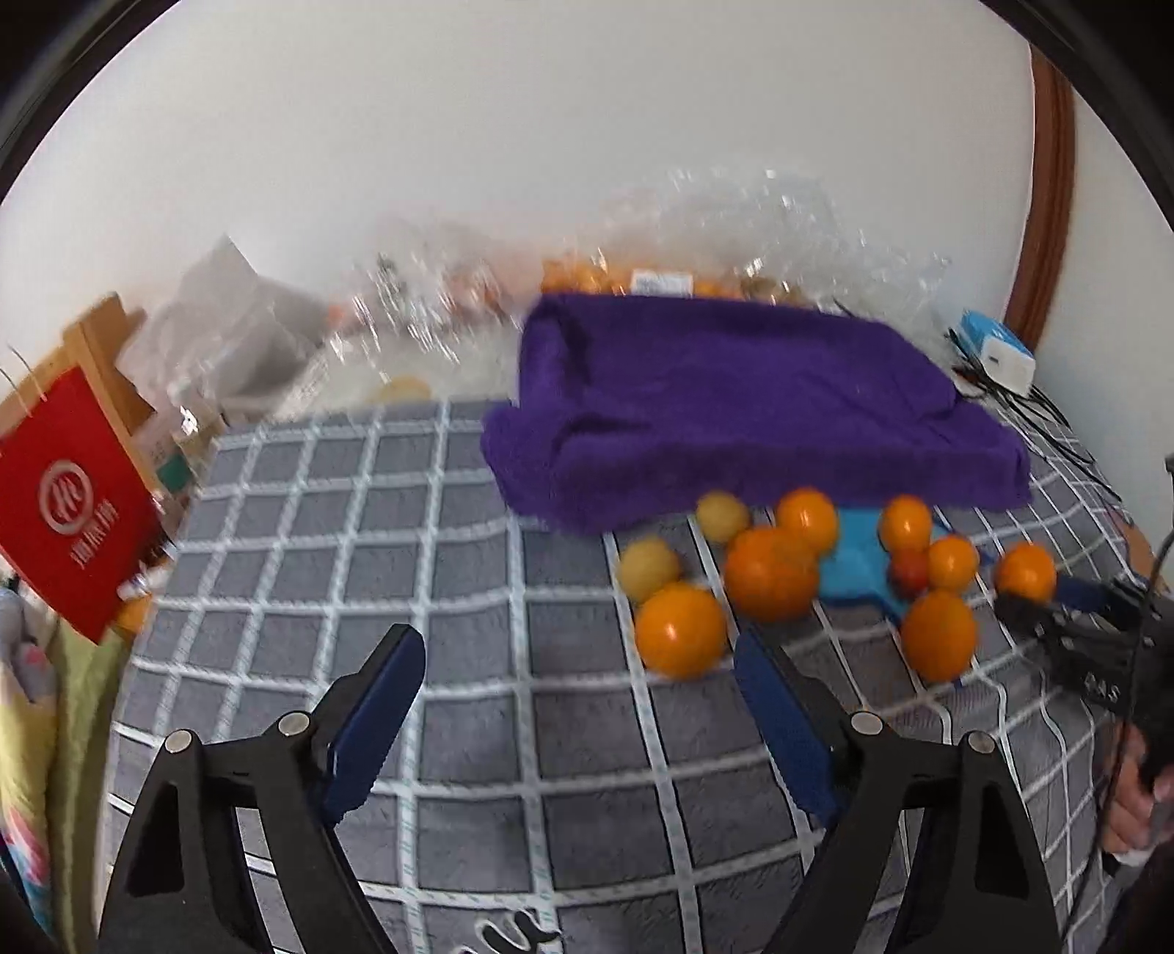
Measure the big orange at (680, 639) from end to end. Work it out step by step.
Actual span ≈ 3.4 cm
Edge pixels: (676, 582), (684, 678)
Span in pixels = √((684 - 676)² + (678 - 582)²) = 96 px
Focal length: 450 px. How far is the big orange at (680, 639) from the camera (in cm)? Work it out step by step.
Distance = focal length · actual span / span in pixels = 450 · 3.4 / 96 = 15.9 cm
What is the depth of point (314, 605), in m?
0.173
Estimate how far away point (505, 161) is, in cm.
37.2
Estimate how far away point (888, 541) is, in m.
0.189
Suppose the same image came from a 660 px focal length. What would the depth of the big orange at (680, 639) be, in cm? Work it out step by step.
Distance = focal length · actual span / span in pixels = 660 · 3.4 / 96 = 23.4 cm
